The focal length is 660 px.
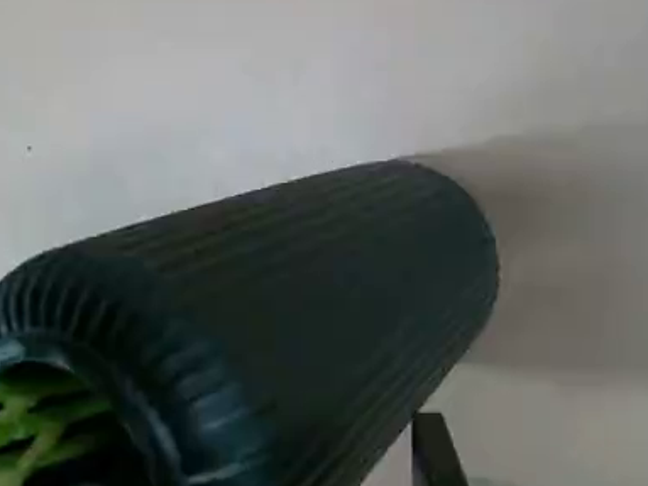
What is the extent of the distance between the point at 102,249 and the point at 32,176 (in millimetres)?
330

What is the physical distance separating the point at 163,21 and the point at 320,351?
0.263 m

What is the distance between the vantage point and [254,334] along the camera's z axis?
12.9 cm

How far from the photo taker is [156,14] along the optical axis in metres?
0.349

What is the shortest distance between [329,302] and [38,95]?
1.066ft

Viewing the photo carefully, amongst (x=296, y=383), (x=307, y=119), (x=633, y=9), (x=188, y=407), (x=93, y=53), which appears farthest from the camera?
(x=93, y=53)

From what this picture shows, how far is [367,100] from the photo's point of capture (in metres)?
0.301

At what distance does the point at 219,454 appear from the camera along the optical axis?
0.377 ft

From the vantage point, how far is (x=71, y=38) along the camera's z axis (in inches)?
15.05

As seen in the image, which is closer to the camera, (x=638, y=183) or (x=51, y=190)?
(x=638, y=183)

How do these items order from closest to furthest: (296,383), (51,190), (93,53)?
1. (296,383)
2. (93,53)
3. (51,190)

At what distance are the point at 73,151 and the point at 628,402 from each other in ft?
1.087

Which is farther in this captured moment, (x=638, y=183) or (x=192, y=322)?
(x=638, y=183)

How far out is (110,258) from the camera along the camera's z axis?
127 millimetres

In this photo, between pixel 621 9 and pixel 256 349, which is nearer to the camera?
pixel 256 349

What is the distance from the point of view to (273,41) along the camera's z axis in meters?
0.318

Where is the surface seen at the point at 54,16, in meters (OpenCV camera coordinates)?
(-0.161, -0.136, 0.386)

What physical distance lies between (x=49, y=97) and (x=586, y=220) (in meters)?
0.318

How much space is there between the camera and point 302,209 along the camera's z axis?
0.610 feet

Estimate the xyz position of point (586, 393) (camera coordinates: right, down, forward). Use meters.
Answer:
(0.112, 0.064, 0.281)

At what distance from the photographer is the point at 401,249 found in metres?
0.202

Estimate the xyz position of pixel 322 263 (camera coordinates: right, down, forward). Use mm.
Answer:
(0, 5, 166)

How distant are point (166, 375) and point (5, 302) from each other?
0.040 meters
